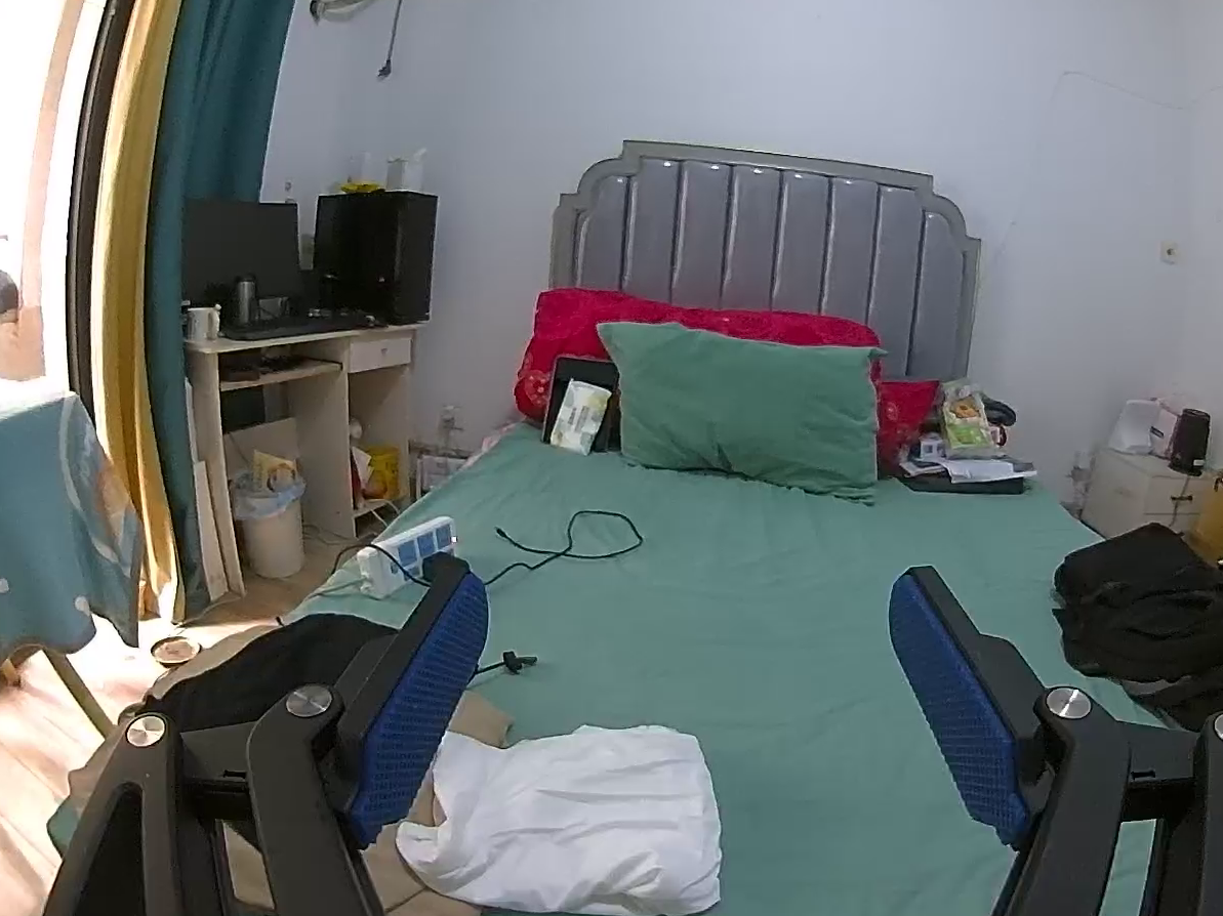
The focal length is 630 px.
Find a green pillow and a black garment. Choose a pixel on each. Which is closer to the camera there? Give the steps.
Green pillow: pixel (784, 414), depth ≈ 146.4 cm
Black garment: pixel (1148, 609), depth ≈ 71.3 cm
Comparison: 71.3 < 146.4
Closer to the camera: black garment
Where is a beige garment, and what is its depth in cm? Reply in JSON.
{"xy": [425, 909], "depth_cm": 31.9}
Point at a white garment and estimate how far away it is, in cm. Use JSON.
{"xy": [602, 822], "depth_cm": 43.5}
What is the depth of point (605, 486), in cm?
138.4
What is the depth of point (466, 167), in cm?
205.7
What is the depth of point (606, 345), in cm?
161.5
